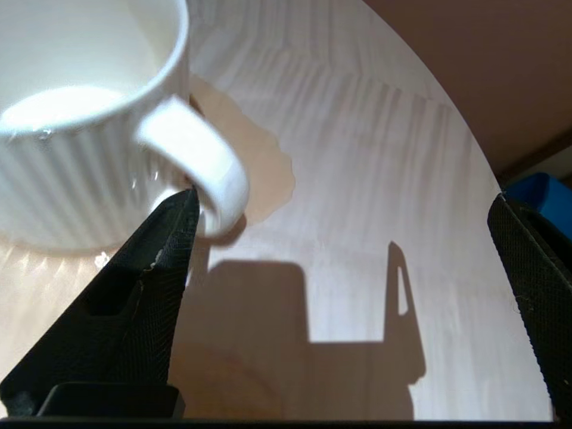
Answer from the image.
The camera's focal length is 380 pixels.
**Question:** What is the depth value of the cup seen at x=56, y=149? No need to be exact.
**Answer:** 10 cm

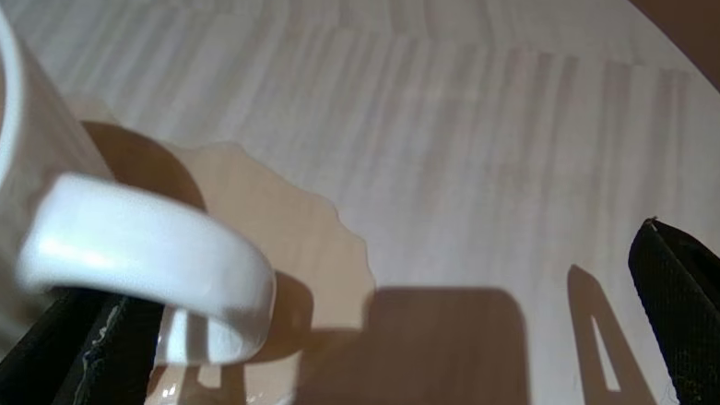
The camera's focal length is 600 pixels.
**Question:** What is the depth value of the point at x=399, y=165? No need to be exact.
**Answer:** 20 cm

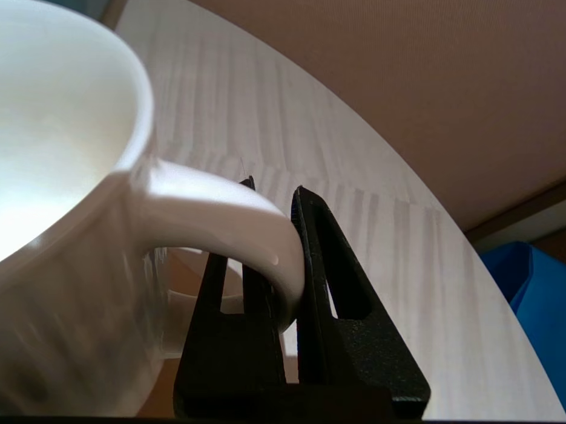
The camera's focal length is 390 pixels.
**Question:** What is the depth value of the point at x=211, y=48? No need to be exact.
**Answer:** 24 cm

